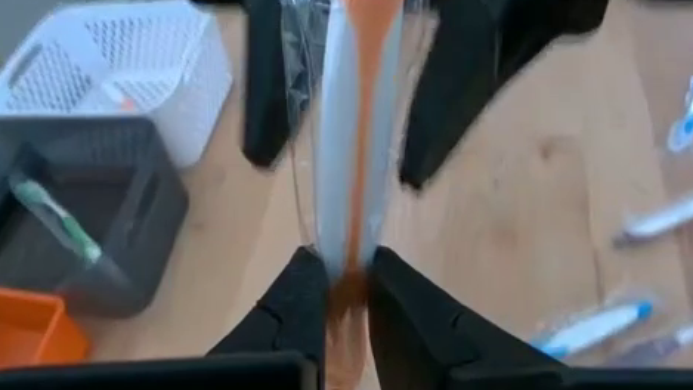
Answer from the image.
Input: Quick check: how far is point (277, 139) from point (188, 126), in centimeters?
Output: around 30.7cm
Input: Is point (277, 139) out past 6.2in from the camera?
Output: no
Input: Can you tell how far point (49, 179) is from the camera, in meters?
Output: around 0.437m
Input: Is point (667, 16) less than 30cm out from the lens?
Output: no
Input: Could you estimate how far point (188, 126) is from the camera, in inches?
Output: around 15.3in
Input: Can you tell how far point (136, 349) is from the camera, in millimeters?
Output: around 332mm
